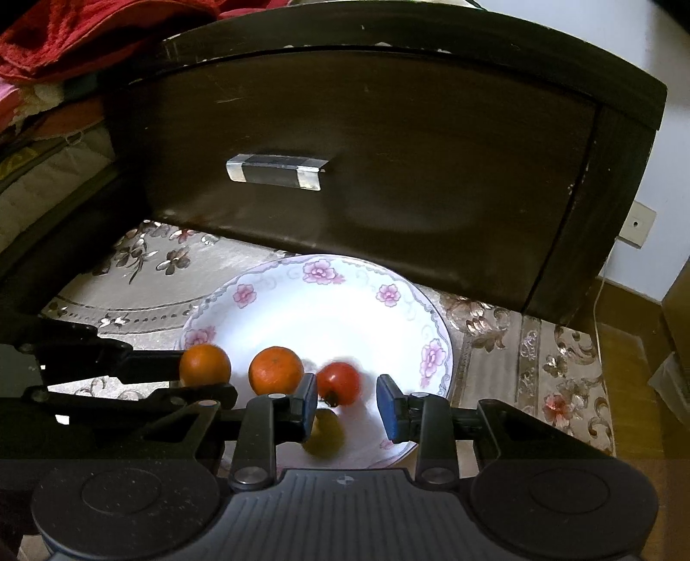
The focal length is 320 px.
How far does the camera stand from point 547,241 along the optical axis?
7.85 inches

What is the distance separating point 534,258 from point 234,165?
0.833ft

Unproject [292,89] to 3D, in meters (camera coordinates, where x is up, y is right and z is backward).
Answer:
(0.159, -0.041, -0.196)

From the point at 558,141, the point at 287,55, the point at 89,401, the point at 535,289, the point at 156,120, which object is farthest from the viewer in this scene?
the point at 156,120

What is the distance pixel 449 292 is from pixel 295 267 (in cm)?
13.3

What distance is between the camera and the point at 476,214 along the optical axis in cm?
21.3

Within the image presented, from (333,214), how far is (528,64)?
0.633 ft

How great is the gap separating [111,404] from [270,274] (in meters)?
0.18

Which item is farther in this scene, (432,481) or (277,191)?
(277,191)

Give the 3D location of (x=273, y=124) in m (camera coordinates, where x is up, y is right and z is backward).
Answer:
(0.144, -0.059, -0.222)

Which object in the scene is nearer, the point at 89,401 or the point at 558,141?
the point at 89,401

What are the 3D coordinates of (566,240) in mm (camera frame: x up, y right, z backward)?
(47, 160, -191)

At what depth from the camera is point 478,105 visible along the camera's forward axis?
6.29 inches

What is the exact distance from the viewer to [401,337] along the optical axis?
223mm

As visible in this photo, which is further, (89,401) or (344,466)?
(344,466)

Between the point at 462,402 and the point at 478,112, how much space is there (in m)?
0.19

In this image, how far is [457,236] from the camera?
23.1 centimetres

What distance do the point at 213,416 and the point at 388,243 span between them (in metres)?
0.21

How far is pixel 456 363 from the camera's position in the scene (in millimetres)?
221

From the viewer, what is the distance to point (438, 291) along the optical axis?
26.4 centimetres

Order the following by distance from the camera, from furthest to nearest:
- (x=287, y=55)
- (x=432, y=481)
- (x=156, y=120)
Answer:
(x=156, y=120) → (x=287, y=55) → (x=432, y=481)

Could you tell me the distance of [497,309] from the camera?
0.813 feet

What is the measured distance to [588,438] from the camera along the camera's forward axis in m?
0.17
